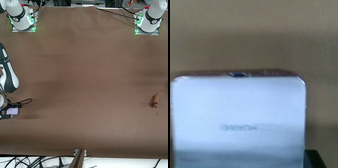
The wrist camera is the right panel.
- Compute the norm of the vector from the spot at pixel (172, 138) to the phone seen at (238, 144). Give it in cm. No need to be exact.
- Roughly 4cm
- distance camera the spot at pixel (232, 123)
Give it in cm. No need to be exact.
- Roughly 15cm
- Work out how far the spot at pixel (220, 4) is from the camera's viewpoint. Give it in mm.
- Roughly 151mm
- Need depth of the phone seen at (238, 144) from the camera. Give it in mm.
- Roughly 156mm
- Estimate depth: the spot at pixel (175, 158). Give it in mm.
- Roughly 155mm
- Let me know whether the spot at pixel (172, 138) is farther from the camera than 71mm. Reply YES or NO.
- YES
